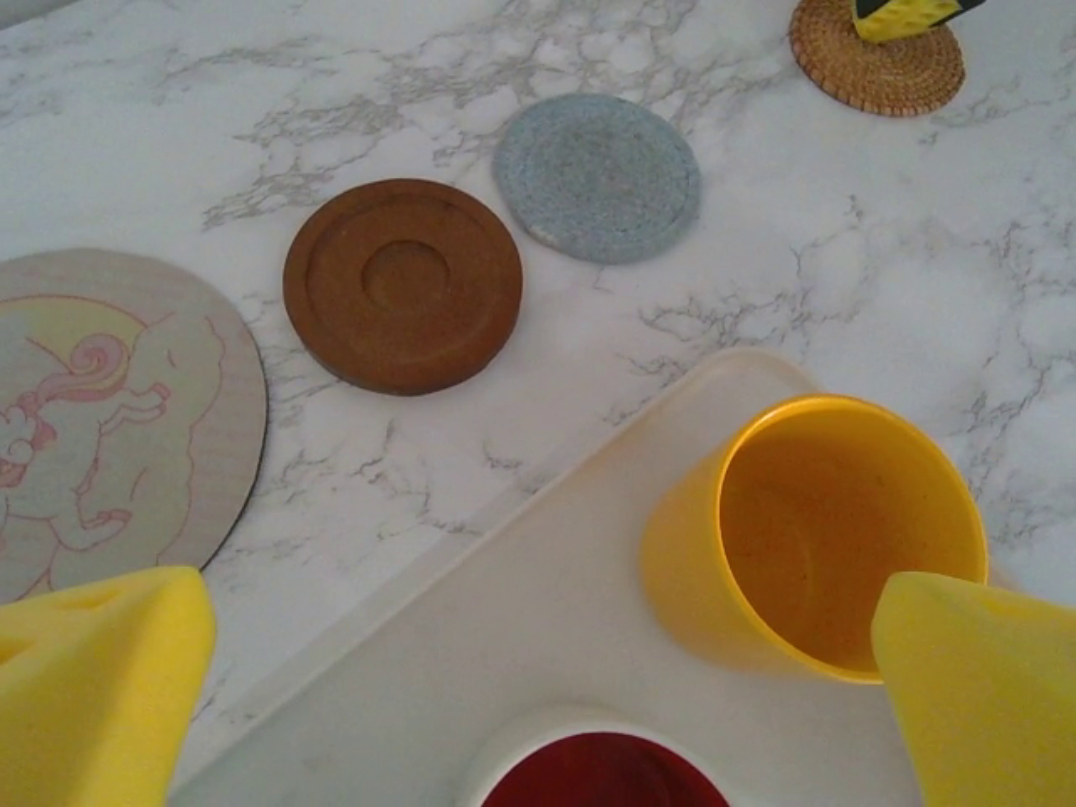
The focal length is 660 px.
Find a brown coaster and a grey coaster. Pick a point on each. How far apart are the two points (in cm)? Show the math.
Brown coaster: pixel (400, 273), depth ≈ 30.7 cm
Grey coaster: pixel (596, 175), depth ≈ 33.9 cm
Gap across the image ≈ 11.0 cm
Depth gap = 33.9 − 30.7 = 3.2 cm
Distance = √(gap across the image² + depth gap²) = √(11.0² + 3.2²) = 11.5 cm
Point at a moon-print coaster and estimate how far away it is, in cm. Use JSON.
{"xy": [131, 387], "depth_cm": 28.0}
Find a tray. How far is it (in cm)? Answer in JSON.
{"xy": [540, 621], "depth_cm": 25.9}
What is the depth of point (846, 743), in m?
0.253
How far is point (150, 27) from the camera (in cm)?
35.6
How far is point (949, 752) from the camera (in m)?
0.080
